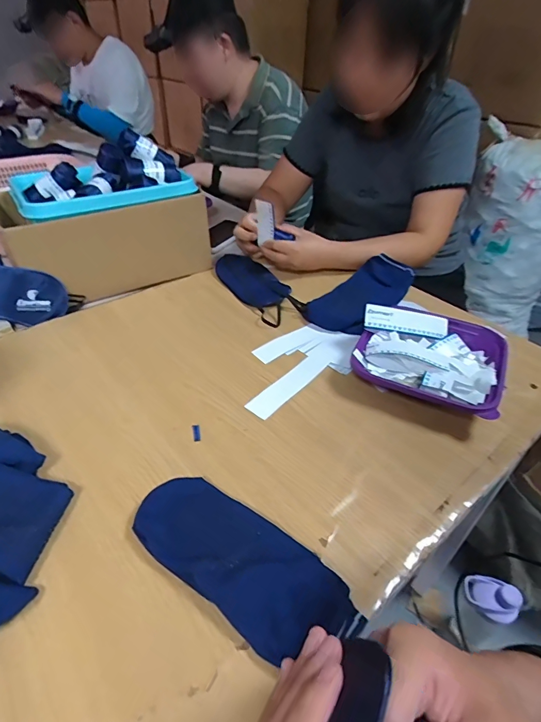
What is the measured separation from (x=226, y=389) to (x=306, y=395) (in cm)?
10.8

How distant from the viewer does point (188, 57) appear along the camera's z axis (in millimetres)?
1139

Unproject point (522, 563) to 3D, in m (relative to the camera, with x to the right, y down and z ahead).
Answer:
(0.594, 0.478, 0.960)

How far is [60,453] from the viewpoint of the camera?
0.453 metres

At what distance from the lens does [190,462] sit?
452 mm

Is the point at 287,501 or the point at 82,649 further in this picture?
the point at 287,501

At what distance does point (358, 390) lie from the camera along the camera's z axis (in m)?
0.542

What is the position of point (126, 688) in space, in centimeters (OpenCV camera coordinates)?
(-10.4, 23.7, 29.4)

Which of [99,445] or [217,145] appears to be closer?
[99,445]

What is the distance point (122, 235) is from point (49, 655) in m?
0.580

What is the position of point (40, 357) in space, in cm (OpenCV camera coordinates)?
(-32.8, -0.5, 57.9)

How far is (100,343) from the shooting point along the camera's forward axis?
1.970 ft

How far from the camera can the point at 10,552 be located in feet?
1.142

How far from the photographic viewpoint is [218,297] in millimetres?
720

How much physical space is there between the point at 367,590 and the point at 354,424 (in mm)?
190

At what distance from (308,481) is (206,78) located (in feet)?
4.040

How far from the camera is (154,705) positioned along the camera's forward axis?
288 mm

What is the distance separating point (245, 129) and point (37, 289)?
0.927 metres

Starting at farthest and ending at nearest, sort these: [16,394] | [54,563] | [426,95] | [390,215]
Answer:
[390,215], [426,95], [16,394], [54,563]

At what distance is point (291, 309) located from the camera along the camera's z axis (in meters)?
0.679

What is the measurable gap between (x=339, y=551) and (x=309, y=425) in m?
0.156

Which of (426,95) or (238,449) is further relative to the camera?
(426,95)

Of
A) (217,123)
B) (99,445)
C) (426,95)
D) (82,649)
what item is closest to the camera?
(82,649)
